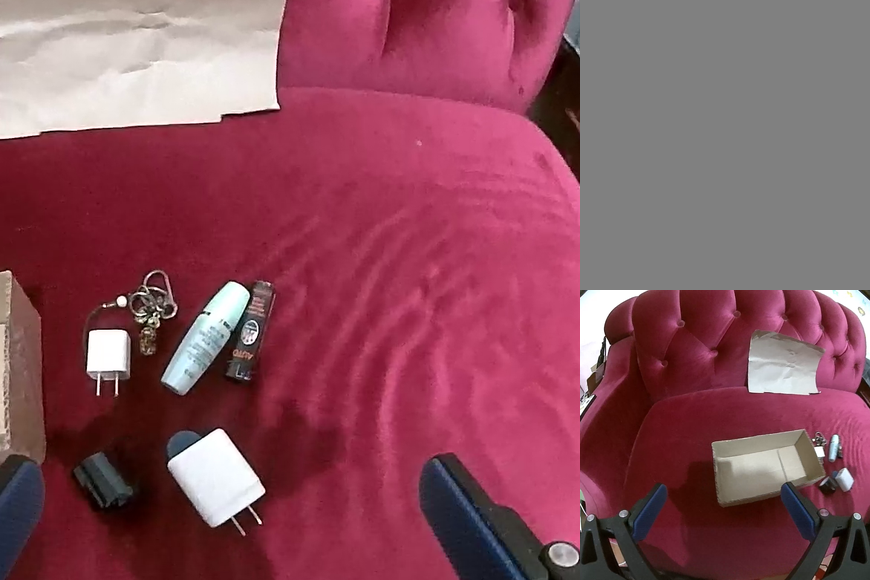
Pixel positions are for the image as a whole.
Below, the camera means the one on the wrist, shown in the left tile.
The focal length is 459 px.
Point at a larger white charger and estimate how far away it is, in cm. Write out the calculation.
Pixel: (218, 480)
Edges: (193, 505), (250, 465)
Apparent span = √((250 − 193)² + (505 − 465)²) = 70 px
Real span ≈ 4.3 cm
Distance = focal length × real span / apparent span = 459 × 4.3 / 70 = 28.2 cm
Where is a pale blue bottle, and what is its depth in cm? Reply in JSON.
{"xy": [207, 346], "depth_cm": 30.7}
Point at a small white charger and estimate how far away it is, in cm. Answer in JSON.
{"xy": [108, 353], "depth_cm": 29.9}
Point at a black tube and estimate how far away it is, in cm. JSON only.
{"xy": [251, 342], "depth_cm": 32.1}
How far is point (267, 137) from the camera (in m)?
0.420
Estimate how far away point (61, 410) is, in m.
0.301
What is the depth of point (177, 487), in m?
0.287
